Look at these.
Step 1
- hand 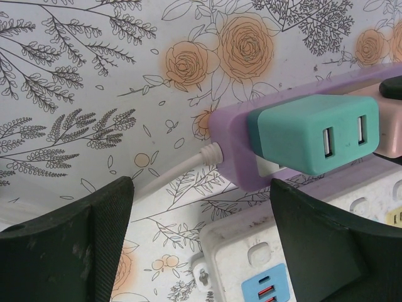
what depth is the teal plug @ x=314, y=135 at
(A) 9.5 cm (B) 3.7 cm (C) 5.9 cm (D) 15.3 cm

(A) 9.5 cm

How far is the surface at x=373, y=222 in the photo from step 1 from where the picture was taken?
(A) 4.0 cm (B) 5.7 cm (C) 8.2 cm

(C) 8.2 cm

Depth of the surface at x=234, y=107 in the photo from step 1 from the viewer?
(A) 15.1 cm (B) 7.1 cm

(A) 15.1 cm

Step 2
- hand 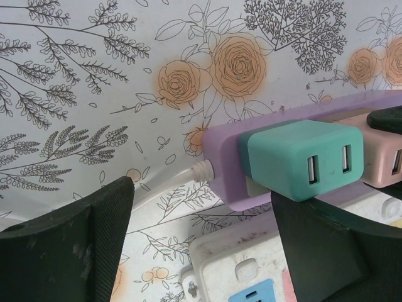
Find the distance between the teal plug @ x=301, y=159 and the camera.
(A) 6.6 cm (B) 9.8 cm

(B) 9.8 cm

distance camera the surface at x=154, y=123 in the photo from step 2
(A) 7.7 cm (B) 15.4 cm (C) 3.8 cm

(B) 15.4 cm

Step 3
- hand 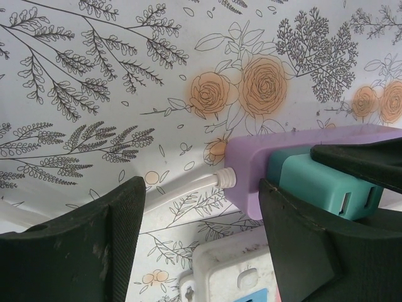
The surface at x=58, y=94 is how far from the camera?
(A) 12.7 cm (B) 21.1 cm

(A) 12.7 cm

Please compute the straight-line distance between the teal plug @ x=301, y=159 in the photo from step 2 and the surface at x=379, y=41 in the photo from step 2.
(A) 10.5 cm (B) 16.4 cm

(B) 16.4 cm

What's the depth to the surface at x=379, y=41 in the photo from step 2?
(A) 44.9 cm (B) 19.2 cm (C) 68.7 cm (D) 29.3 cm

(B) 19.2 cm

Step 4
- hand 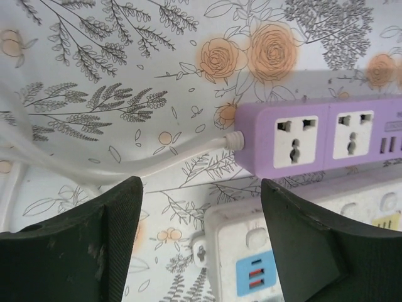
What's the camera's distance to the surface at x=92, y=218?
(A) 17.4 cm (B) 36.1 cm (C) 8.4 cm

(C) 8.4 cm

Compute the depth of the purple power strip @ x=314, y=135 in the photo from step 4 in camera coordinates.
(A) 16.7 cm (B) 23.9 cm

(A) 16.7 cm

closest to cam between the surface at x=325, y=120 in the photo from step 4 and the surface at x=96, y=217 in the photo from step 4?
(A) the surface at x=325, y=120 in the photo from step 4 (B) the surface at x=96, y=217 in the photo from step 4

(B) the surface at x=96, y=217 in the photo from step 4

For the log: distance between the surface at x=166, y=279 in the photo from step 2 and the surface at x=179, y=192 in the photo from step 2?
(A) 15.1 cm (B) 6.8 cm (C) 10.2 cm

(B) 6.8 cm

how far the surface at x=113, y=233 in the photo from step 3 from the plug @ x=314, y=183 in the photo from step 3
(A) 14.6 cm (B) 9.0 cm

(B) 9.0 cm

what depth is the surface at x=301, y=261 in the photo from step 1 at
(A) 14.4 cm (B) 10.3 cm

(B) 10.3 cm

